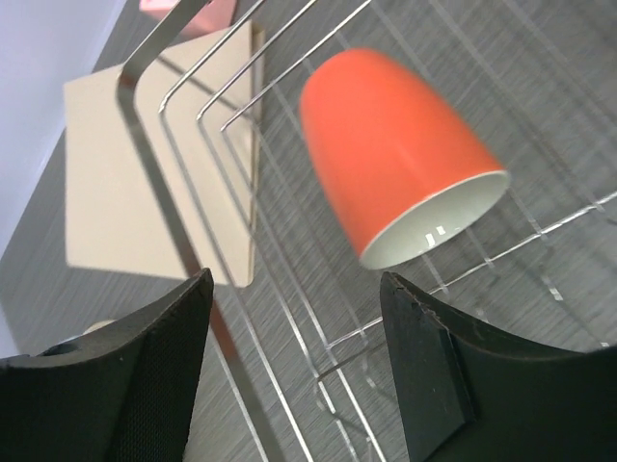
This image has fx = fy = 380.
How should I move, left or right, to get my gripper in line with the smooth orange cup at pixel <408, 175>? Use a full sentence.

Relative to the gripper, the smooth orange cup at pixel <408, 175> is on the right.

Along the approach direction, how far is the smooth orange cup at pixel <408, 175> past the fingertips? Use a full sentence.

The approach-axis offset between the TCP and the smooth orange cup at pixel <408, 175> is 4.0cm.

